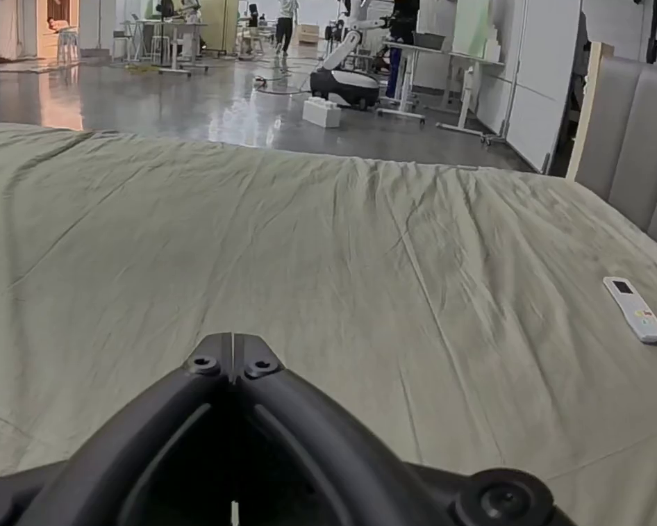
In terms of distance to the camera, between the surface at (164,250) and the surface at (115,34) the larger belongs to the surface at (115,34).
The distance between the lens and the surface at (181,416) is 8.0 cm.
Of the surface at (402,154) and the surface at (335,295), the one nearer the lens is the surface at (335,295).
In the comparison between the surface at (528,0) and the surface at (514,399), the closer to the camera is the surface at (514,399).
